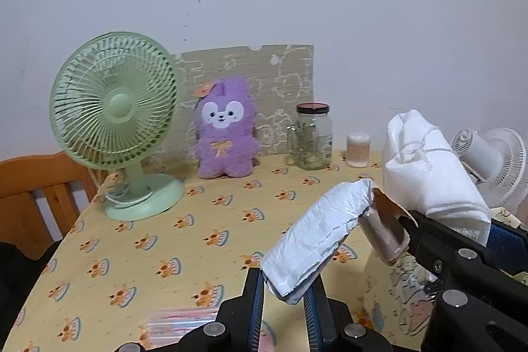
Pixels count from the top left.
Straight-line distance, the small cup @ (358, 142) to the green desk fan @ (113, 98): 0.489 meters.
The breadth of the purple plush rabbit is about 0.123 meters.
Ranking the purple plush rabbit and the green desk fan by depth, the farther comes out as the purple plush rabbit.
